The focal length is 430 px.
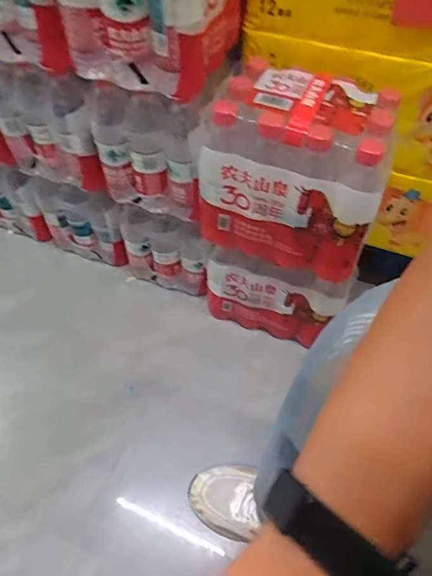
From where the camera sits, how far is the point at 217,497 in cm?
64.9

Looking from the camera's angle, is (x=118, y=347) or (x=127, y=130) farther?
(x=118, y=347)

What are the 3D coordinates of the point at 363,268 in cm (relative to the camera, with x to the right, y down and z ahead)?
(31.5, -4.1, 92.7)

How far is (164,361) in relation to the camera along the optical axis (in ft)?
2.78

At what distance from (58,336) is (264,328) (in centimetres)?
40.8

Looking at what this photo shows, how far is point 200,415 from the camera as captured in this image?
794 millimetres

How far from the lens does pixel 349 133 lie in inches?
20.89

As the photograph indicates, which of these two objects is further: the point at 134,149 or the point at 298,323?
the point at 298,323

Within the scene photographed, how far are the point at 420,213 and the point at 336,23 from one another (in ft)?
1.10

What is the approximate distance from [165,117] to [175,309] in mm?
414

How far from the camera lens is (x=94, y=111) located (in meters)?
0.68

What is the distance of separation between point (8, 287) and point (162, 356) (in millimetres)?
436

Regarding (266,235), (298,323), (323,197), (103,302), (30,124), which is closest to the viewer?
(323,197)

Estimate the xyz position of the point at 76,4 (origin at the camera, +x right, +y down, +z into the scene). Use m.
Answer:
(-0.168, -0.342, 0.524)

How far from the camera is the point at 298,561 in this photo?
0.590ft

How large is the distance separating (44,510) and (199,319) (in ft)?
1.43

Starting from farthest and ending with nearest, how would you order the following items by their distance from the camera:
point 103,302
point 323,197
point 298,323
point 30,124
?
point 103,302 > point 298,323 > point 30,124 > point 323,197

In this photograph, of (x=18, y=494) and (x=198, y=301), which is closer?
(x=18, y=494)

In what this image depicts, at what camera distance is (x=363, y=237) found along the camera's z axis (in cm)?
58.8

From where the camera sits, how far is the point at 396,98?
56.9 cm

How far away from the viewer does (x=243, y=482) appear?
2.193ft

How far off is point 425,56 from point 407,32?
50 mm

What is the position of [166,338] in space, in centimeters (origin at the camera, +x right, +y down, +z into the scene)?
(-10.0, 10.3, 87.7)
